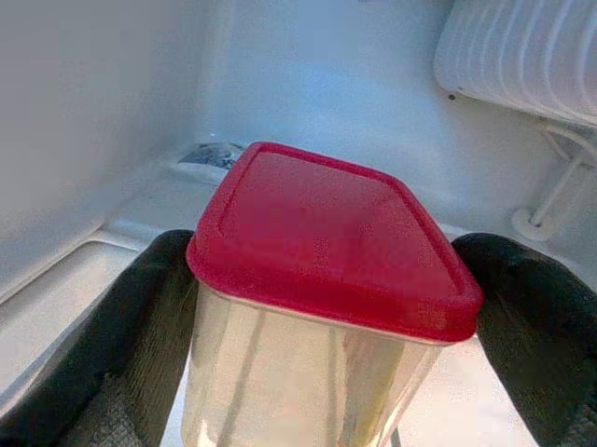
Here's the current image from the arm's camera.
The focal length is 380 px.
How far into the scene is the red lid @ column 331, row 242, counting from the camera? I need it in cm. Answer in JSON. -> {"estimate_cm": 8.0}
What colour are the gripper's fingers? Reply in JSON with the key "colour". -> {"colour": "black"}
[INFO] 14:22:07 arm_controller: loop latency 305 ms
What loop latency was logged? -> 305 ms
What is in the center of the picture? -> A container with a lid
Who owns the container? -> Can't tell from the photo
